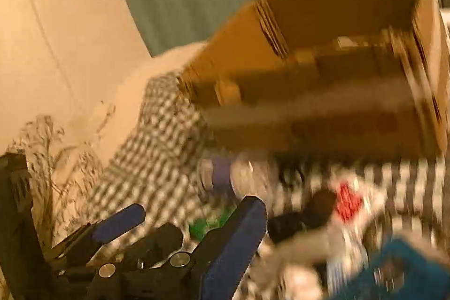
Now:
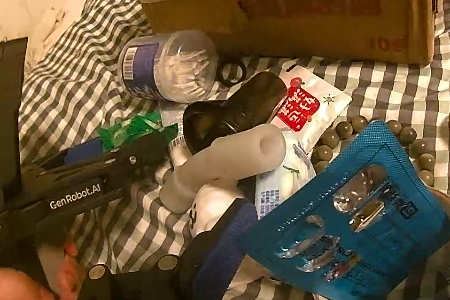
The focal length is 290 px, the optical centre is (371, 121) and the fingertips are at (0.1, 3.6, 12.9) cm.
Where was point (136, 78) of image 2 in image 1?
[216, 186]
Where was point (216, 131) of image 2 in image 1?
[290, 226]
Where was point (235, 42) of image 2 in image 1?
[290, 153]
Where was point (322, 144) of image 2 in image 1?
[369, 230]
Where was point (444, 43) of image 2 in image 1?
out of view
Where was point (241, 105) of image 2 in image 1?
[308, 211]
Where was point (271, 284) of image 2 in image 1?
out of view
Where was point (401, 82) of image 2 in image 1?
[422, 175]
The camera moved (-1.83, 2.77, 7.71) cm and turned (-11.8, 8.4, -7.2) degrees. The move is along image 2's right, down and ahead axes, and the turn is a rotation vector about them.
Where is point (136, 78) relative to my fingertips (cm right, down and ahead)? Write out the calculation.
In image 1: (216, 186)
Lens distortion: too large to triangulate
Depth by eye ≈ 18.8 cm
Right of the camera ≈ -20.3 cm
Down from the camera ≈ -3.7 cm
Offset = (right, down, depth) - fingertips = (-20.3, -3.7, 18.8) - (0.1, 3.6, 12.9) = (-20.4, -7.3, 5.9) cm
If I closed now, would that point be between the fingertips? no
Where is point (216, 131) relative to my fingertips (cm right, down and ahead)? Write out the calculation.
In image 1: (290, 226)
Lens distortion: too large to triangulate
Depth by eye ≈ 15.0 cm
Right of the camera ≈ -8.9 cm
Down from the camera ≈ 0.6 cm
Offset = (right, down, depth) - fingertips = (-8.9, 0.6, 15.0) - (0.1, 3.6, 12.9) = (-9.0, -3.0, 2.1) cm
If I closed now, would that point be between the fingertips? no
